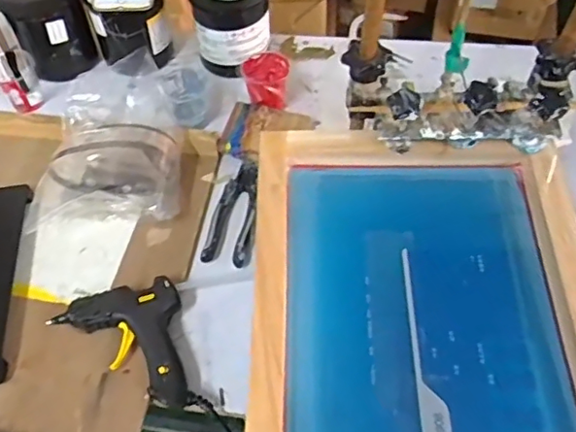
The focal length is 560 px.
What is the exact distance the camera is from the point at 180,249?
2.175 feet

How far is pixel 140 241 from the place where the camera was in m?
0.669

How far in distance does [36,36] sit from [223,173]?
35.0 cm

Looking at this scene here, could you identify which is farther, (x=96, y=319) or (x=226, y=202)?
(x=226, y=202)

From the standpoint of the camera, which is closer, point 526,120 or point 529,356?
point 529,356

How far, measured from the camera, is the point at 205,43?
2.650ft

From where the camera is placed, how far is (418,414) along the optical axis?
18.72 inches

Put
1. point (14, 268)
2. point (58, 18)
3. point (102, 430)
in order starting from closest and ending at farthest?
point (102, 430), point (14, 268), point (58, 18)

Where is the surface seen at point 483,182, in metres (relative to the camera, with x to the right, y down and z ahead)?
(0.204, -0.036, 0.597)

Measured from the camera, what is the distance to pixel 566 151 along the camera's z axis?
75.0 cm

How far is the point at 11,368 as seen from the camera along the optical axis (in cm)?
57.4

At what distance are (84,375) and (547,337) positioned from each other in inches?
17.54

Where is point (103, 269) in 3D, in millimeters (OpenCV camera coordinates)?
(-215, 62, 645)

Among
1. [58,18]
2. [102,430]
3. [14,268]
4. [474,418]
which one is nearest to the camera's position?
[474,418]

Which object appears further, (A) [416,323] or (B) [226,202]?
(B) [226,202]

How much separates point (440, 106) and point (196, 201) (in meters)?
0.315

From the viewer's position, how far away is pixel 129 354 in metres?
0.584

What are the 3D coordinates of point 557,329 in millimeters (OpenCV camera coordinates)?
(233, 98, 503)

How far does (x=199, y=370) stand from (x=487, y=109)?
385mm

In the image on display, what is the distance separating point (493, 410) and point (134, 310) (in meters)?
0.356

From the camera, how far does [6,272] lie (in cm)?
62.6

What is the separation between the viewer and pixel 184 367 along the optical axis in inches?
23.19

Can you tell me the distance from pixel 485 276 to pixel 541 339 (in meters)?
0.071
